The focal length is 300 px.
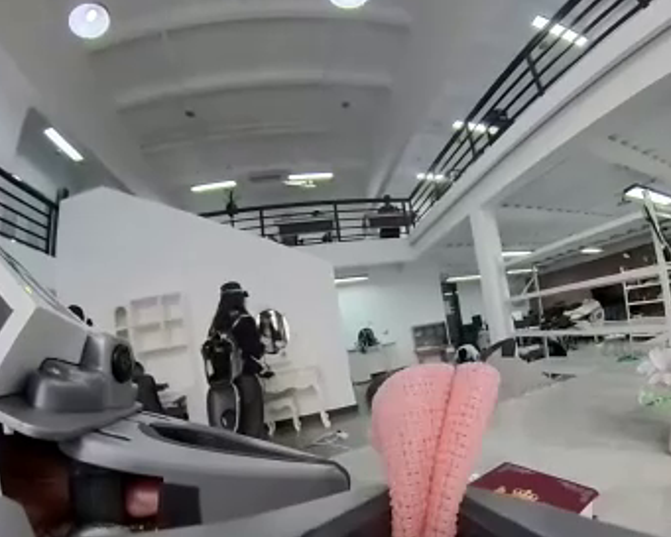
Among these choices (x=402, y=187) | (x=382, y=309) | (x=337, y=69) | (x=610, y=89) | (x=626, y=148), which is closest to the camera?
(x=610, y=89)

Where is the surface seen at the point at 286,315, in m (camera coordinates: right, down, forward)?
(-0.634, 0.583, 3.852)

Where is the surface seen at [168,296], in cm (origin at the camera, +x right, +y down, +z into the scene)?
(-209.8, 27.0, 371.5)

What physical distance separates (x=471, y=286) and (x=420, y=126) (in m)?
3.339

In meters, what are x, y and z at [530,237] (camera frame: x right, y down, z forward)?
(3.429, -0.717, 4.665)

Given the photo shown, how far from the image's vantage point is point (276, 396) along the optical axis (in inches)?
133.15

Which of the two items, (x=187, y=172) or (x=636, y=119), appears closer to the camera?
(x=636, y=119)

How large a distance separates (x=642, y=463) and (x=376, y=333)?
5.587 metres

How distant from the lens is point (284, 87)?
4.934m

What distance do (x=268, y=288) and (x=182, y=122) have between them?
3.811m

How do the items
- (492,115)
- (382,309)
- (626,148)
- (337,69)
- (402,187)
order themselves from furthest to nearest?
1. (402,187)
2. (382,309)
3. (337,69)
4. (492,115)
5. (626,148)

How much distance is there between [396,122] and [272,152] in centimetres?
261.5

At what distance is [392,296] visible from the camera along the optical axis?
233.55 inches

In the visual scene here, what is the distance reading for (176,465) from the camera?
0.265 feet

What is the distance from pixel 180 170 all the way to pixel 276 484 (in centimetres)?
756.7

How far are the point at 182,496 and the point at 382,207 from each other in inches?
236.11

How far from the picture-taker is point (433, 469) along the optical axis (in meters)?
0.067

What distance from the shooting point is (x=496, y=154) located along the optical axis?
284.7 centimetres

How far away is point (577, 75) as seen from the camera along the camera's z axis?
1676mm

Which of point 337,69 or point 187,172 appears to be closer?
point 337,69

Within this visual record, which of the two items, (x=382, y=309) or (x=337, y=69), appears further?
(x=382, y=309)

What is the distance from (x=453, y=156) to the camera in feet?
13.336

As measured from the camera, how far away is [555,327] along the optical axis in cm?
228.3
